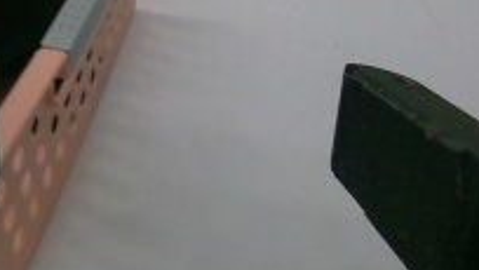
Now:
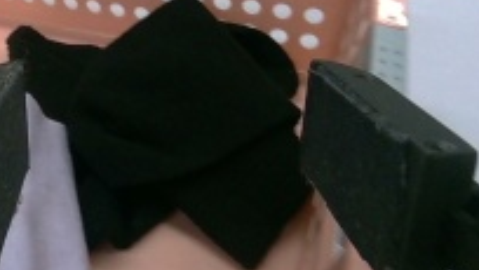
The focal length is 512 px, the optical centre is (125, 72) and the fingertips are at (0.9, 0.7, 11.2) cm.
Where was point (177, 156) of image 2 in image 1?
out of view
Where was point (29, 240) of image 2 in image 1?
out of view
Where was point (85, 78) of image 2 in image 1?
out of view
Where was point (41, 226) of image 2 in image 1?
out of view
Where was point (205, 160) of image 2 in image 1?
[7, 59]
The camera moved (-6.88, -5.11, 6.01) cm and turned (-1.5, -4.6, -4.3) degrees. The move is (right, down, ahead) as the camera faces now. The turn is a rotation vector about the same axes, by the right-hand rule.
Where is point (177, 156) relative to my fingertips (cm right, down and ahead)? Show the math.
In image 1: out of view, so can't triangulate
Estimated depth ~ 20.8 cm
Right of the camera = (x - centre x) * depth / focal length = (177 - 125) * 20.8 / 512 = 2.1 cm
Down from the camera = (y - centre y) * depth / focal length = (156 - 72) * 20.8 / 512 = 3.4 cm
From the fingertips = (right, down, depth) - fingertips = (2.1, 3.4, 20.8) - (0.9, 0.7, 11.2) = (1.2, 2.7, 9.6) cm
Between the fingers? no
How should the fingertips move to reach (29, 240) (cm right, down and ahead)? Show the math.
In image 1: out of view, so can't triangulate
Estimated depth ~ 17.7 cm
Right of the camera = (x - centre x) * depth / focal length = (29 - 125) * 17.7 / 512 = -3.3 cm
Down from the camera = (y - centre y) * depth / focal length = (240 - 72) * 17.7 / 512 = 5.8 cm
From the fingertips = (right, down, depth) - fingertips = (-3.3, 5.8, 17.7) - (0.9, 0.7, 11.2) = (-4.2, 5.1, 6.5) cm
Between the fingers? no
